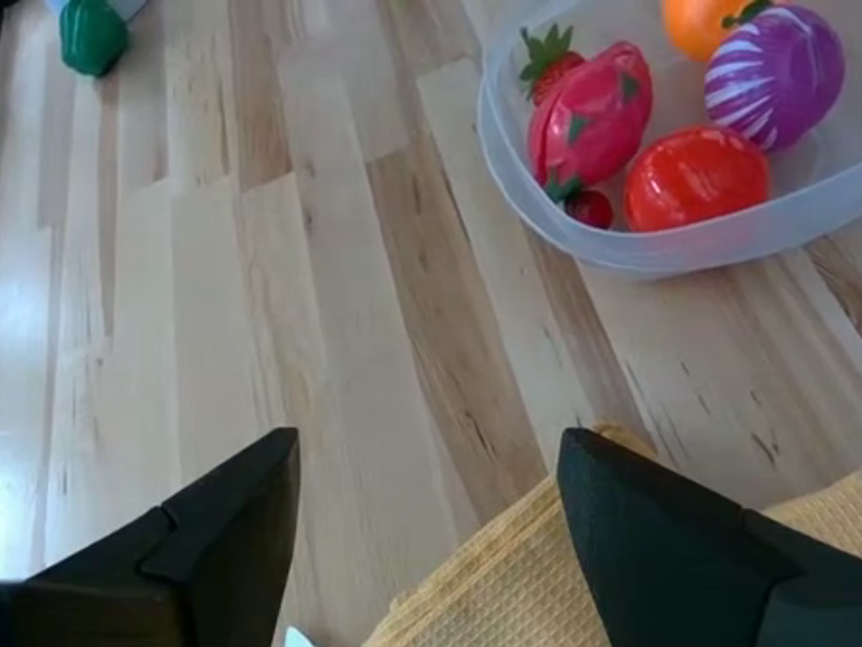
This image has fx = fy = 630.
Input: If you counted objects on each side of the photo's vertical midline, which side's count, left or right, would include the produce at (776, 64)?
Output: right
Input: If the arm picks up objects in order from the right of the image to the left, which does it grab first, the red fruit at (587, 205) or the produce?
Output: the produce
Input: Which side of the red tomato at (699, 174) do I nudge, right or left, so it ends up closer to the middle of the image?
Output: right
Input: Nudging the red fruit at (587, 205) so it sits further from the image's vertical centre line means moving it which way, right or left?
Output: right
